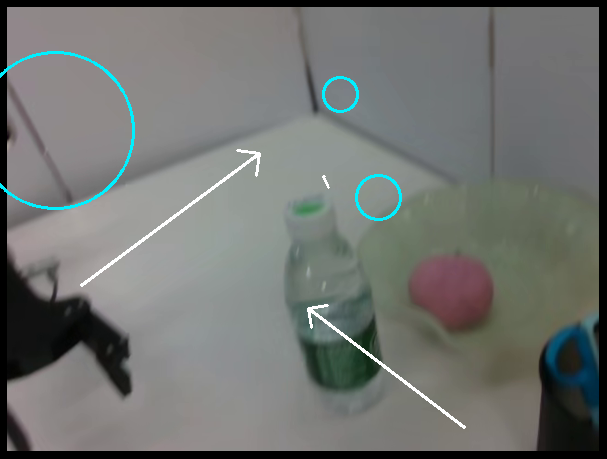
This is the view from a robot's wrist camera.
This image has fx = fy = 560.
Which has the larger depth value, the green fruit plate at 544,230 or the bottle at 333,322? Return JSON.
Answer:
{"estimate": "green fruit plate"}
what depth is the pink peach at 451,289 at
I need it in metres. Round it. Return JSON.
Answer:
{"estimate_m": 0.45}
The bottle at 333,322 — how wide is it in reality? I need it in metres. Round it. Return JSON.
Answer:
{"estimate_m": 0.06}
